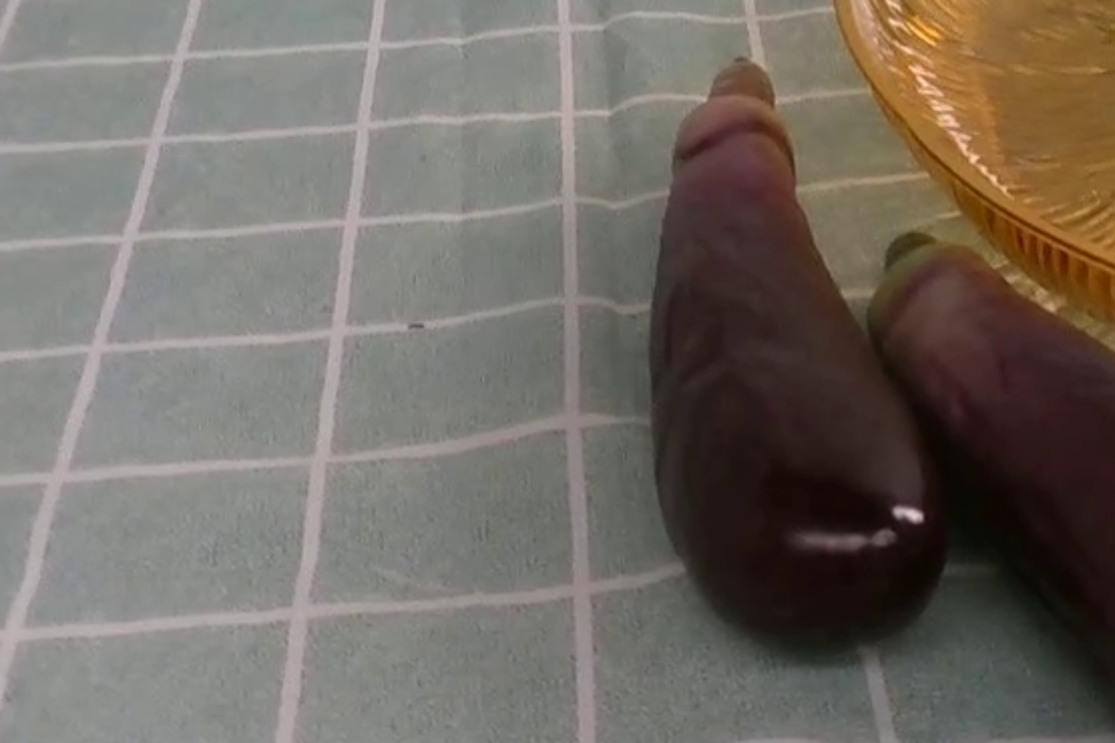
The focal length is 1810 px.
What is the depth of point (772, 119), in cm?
35.3
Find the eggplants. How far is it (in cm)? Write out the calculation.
Location: (786, 398)
Endpoints: (651, 417), (861, 325)
Size in the image = √((861 − 651)² + (417 − 325)²) = 229 px
True size ≈ 3.6 cm
Depth = focal length × true size ÷ size in the image = 1810 × 3.6 ÷ 229 = 28.5 cm
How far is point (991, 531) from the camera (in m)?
0.285
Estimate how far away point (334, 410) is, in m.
0.332
